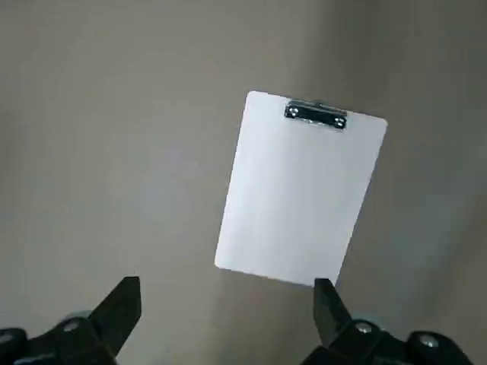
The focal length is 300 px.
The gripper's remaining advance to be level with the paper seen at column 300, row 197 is 34.3 cm.
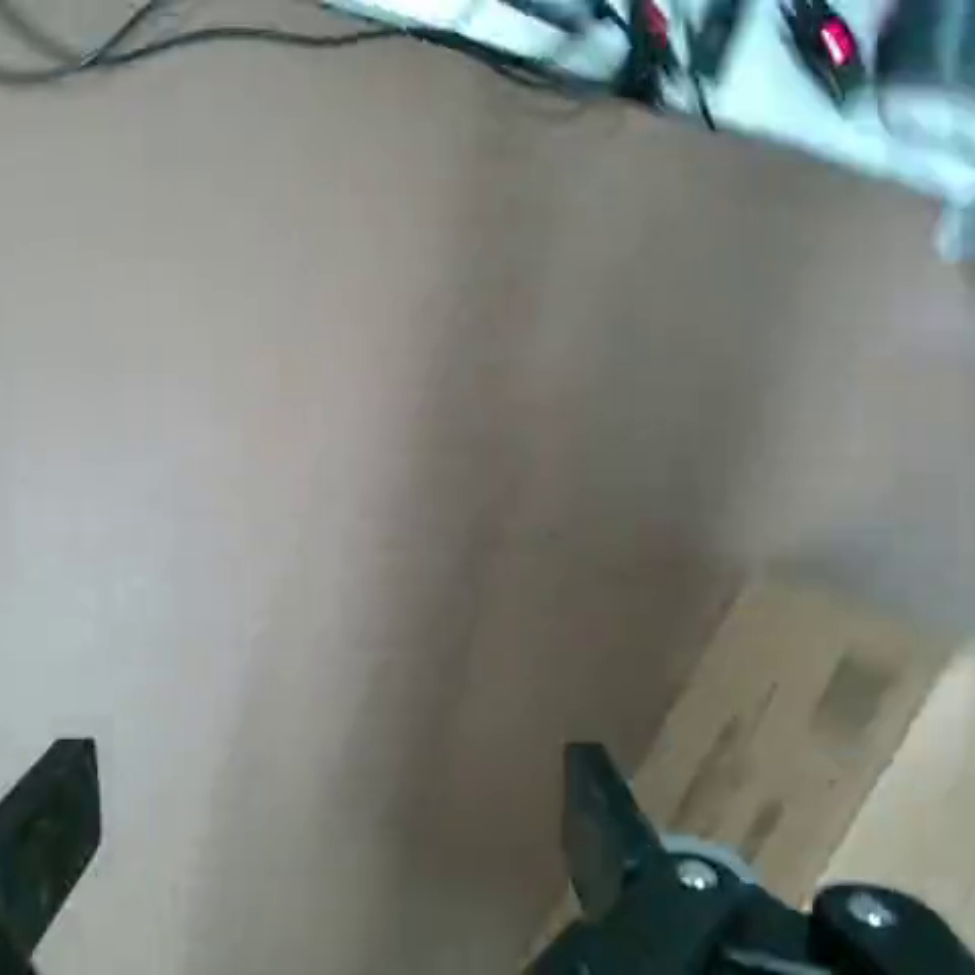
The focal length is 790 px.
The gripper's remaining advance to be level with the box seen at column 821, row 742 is 30.4 cm.
